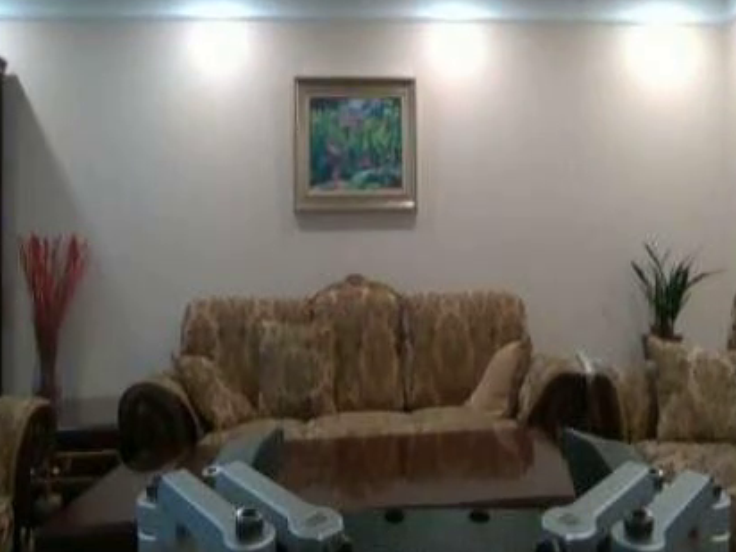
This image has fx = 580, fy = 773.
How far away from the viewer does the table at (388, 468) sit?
Around 6.5 feet
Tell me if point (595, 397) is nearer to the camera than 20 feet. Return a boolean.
True
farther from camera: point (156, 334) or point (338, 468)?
Point (156, 334)
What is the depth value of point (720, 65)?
Around 12.7 feet
